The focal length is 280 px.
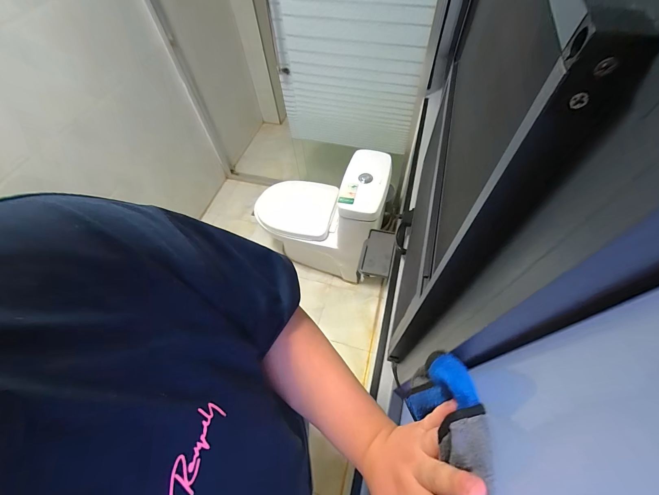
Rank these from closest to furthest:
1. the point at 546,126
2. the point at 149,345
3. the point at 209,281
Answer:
the point at 546,126, the point at 149,345, the point at 209,281

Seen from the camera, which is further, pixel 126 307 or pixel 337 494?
pixel 337 494

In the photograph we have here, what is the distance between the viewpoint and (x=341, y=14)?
3.977ft

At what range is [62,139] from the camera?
125.6 centimetres

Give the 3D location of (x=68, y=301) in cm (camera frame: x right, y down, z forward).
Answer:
(-15.7, 3.2, 17.0)

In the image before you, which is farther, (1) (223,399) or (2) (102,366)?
(1) (223,399)

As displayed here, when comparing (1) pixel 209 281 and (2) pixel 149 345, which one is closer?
(2) pixel 149 345

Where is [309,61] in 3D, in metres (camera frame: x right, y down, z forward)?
(-0.096, -0.885, 1.344)

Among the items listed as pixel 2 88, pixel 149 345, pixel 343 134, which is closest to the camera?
pixel 149 345

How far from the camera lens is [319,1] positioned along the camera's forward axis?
4.027 feet

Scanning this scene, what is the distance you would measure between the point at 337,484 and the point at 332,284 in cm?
89.9

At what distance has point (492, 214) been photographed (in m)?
0.19

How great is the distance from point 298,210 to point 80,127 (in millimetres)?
1015

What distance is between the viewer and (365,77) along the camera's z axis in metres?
1.32

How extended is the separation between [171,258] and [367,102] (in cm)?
142.0

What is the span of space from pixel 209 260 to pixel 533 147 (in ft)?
0.85

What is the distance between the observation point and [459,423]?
0.722ft

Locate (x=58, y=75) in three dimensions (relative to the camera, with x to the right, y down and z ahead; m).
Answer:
(-0.994, -0.629, 1.035)

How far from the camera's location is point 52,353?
0.16 metres

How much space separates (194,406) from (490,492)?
0.702 ft

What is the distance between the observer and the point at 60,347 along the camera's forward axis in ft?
0.53

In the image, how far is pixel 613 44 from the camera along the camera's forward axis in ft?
0.36

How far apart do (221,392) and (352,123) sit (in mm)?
1527
